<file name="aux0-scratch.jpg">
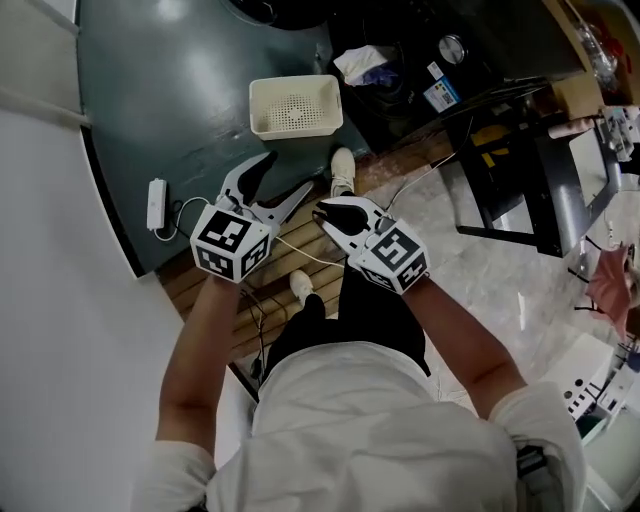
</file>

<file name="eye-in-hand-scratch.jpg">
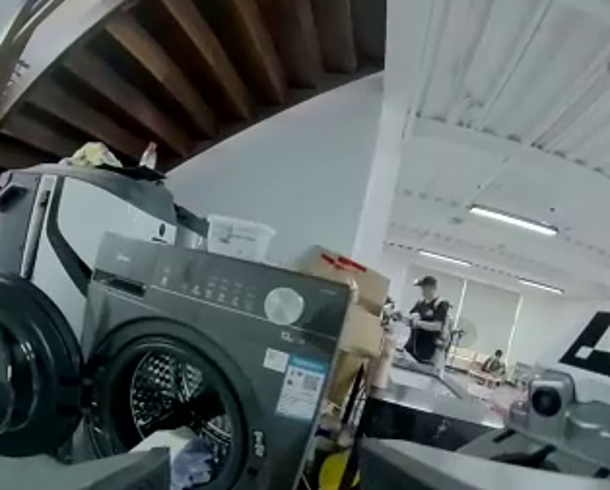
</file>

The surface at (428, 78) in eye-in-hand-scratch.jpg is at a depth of 2.16m.
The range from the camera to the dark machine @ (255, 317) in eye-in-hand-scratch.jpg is 0.49m.
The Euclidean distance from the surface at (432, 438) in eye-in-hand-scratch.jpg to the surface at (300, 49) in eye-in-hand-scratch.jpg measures 2.10m.
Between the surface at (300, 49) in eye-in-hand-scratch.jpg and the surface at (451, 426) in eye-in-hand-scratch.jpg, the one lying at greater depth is the surface at (300, 49) in eye-in-hand-scratch.jpg.
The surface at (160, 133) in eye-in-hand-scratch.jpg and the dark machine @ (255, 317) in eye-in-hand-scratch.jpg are 1.87m apart.
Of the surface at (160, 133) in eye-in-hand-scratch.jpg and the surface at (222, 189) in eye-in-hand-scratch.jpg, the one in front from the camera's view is the surface at (160, 133) in eye-in-hand-scratch.jpg.
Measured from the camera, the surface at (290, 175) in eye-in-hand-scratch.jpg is 2.11m away.
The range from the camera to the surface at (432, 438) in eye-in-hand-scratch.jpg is 0.75m.
